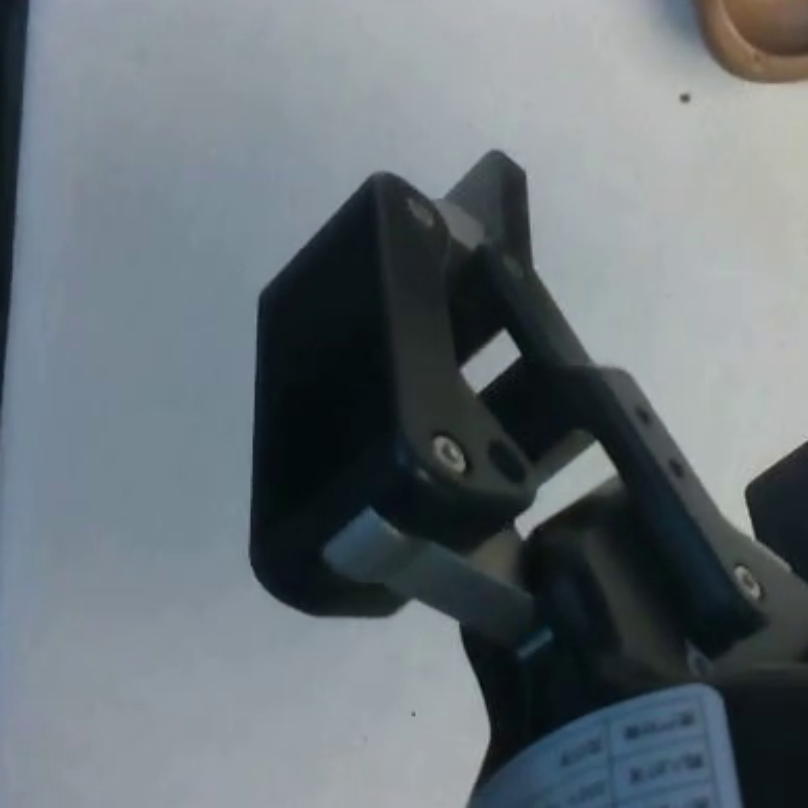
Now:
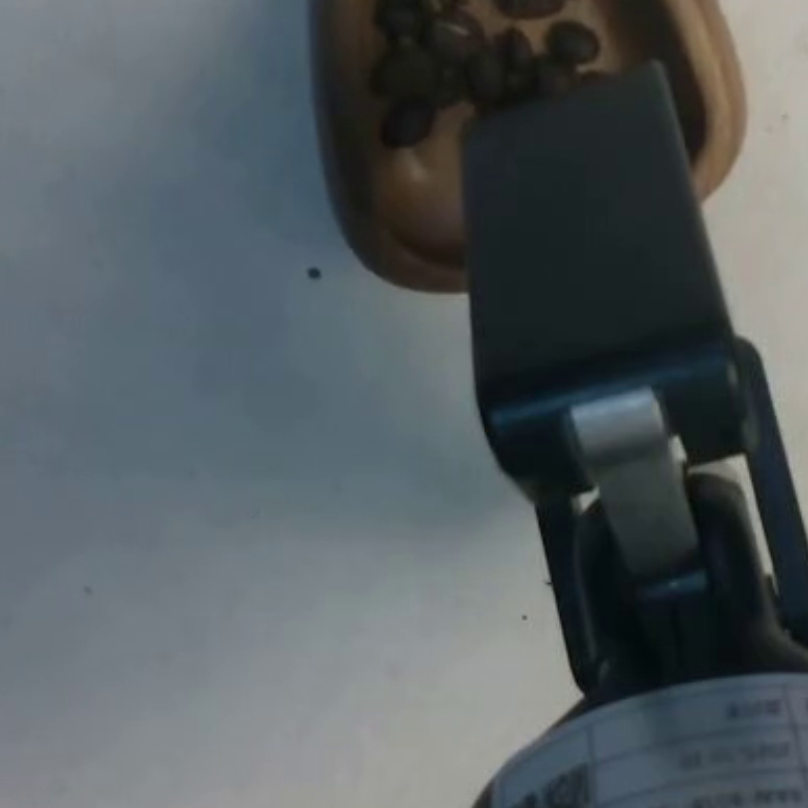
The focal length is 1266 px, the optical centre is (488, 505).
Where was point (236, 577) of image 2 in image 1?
[626, 359]
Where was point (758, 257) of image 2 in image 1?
out of view
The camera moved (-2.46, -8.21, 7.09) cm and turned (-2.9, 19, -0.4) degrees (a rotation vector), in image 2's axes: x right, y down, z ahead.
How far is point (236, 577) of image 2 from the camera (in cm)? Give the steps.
Same point in image 1: (626, 359)
Lens distortion: small
Corrected for the turn = (626, 359) rotated by (2.9, -19, 0.4) degrees = (202, 289)
Parallax in y = 289 − 577 = -288 px
Pixels from centre = 289 − 505 = -216 px
Depth = (focal length × move down − pixels from centre × move ahead) ÷ parallax = (1266 × (-8.21) − (-216) × 7.09) ÷ (-288) = (-10393.86 − (-1531.44)) ÷ (-288) = -8862.42 ÷ (-288) = 30.8 cm
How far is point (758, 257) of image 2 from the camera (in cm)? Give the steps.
Same point in image 1: out of view, so can't triangulate
Depth by eye ≈ 27.7 cm
